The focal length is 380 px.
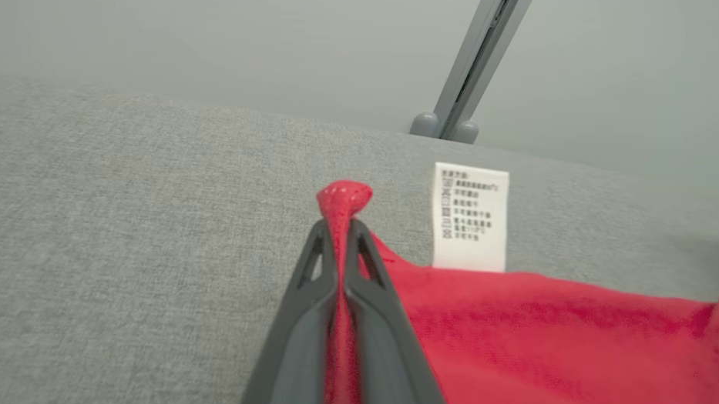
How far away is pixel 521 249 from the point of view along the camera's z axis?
0.20 meters

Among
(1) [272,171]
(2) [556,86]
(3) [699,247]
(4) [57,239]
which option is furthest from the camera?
(2) [556,86]

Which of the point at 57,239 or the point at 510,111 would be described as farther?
the point at 510,111

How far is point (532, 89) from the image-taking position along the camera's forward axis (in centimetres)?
59.9

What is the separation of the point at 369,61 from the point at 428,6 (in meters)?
0.11

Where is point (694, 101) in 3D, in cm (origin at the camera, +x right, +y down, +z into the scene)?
(56.9, -17.0, 62.9)

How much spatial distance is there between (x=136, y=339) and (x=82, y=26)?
1.827 feet

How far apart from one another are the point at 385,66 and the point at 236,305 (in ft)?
1.63

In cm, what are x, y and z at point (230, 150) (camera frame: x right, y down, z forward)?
(-7.3, -3.0, 21.2)

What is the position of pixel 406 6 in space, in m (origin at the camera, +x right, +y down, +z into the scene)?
(0.064, -0.266, 0.509)

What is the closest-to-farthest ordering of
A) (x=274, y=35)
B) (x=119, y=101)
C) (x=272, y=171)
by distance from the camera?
1. (x=272, y=171)
2. (x=119, y=101)
3. (x=274, y=35)

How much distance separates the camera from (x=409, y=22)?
1.715 feet

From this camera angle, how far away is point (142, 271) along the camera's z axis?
0.446 feet

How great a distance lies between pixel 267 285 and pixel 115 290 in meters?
0.05

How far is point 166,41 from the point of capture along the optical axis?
0.51 metres

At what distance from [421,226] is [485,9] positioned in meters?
0.45

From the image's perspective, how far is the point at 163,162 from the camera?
18.9 centimetres

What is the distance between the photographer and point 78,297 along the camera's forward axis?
12.3 centimetres

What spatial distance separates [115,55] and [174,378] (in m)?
0.56

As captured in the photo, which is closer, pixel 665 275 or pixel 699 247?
pixel 665 275

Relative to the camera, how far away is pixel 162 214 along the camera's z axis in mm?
160

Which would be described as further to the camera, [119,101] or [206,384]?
[119,101]

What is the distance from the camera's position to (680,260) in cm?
23.4
